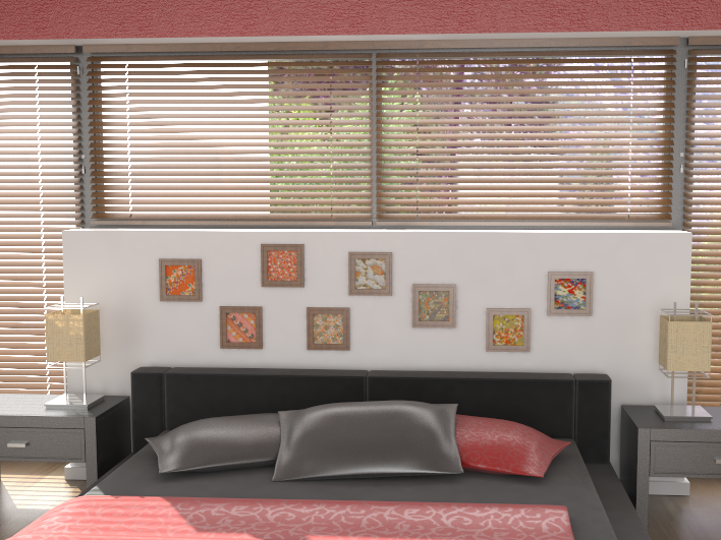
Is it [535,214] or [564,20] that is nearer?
[564,20]

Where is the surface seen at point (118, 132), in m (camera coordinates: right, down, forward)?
(-1.19, -0.68, 4.51)

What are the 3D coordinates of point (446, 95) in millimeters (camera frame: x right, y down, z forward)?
(418, -850, 4376)

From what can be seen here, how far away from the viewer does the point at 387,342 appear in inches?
164

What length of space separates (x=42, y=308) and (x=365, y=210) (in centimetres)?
176

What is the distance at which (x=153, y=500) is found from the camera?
3.08 metres

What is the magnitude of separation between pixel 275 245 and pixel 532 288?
1192mm

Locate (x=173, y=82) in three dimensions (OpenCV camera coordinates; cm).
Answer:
(-93, -93, 452)

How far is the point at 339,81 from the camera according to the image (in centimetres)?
443

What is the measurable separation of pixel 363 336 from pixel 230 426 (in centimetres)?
83

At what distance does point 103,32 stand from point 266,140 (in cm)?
90

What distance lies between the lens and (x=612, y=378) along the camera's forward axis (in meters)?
4.07

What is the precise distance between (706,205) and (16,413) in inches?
130

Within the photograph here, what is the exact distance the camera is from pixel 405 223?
4.38 m

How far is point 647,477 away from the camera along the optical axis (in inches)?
144

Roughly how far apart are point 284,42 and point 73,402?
194 centimetres

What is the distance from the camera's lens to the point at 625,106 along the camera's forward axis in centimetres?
422

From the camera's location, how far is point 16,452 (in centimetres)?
396

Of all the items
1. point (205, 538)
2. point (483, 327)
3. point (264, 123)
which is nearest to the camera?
point (205, 538)

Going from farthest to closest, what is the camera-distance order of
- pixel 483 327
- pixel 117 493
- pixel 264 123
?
1. pixel 264 123
2. pixel 483 327
3. pixel 117 493

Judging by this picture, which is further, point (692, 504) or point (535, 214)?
point (535, 214)

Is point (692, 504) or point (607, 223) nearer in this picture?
point (692, 504)

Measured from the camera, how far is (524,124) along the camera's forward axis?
434cm
